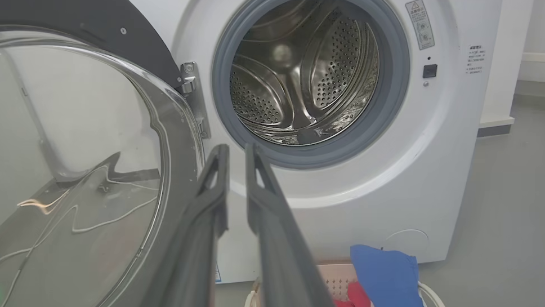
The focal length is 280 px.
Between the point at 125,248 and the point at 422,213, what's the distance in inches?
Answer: 22.3
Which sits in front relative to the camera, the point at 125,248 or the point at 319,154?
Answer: point at 125,248
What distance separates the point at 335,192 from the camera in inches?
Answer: 23.0
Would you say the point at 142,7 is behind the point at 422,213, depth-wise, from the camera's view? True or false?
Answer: false
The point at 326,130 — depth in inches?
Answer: 22.4
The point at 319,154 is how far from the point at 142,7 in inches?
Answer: 15.7
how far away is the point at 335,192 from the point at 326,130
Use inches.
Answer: 5.1
